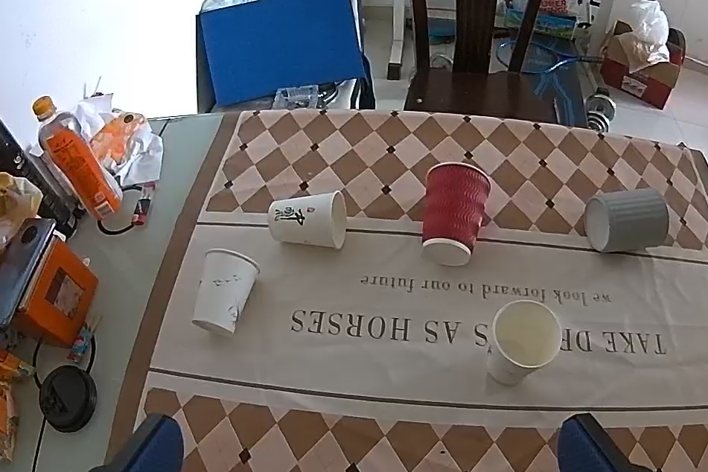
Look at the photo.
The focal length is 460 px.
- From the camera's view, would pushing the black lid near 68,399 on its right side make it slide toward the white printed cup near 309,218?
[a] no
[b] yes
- [a] no
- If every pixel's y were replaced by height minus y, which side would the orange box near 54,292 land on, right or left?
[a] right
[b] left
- [b] left
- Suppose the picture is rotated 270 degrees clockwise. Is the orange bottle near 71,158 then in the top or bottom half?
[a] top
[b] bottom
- [b] bottom
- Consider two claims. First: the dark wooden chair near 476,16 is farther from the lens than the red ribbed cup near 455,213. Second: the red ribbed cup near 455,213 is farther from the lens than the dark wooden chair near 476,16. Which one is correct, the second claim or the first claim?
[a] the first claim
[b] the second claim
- [a] the first claim
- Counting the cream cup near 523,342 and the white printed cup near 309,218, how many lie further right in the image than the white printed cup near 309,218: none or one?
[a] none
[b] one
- [b] one
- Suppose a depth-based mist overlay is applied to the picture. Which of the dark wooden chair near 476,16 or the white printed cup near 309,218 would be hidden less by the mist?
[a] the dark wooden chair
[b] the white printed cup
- [b] the white printed cup
